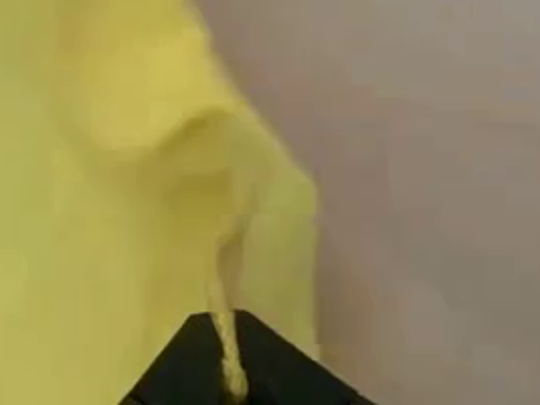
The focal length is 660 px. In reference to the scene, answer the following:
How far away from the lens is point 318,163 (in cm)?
26.4

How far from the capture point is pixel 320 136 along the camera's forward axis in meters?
0.27

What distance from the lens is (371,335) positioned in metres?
0.24

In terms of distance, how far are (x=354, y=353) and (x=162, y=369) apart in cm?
16.6

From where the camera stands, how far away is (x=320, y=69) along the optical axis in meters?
0.28

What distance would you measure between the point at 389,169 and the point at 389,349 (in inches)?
2.61

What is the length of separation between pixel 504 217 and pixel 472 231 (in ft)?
0.04

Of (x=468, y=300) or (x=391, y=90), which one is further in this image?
(x=391, y=90)

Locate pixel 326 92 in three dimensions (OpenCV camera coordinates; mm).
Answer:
(21, -44, 273)

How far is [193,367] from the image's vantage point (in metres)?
0.08

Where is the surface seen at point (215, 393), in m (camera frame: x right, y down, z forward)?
(-0.006, 0.022, 0.075)

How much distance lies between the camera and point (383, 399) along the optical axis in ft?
0.75

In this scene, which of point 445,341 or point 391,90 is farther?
point 391,90

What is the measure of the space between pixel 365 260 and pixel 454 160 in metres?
0.05

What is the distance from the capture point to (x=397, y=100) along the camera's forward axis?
26.5 centimetres

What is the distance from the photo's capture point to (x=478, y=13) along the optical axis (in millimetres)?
269

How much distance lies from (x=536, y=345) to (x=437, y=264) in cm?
3.9

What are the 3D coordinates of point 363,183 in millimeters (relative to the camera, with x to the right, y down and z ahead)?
(33, -7, 257)

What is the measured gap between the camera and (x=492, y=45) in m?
0.26

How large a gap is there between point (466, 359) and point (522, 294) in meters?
0.03
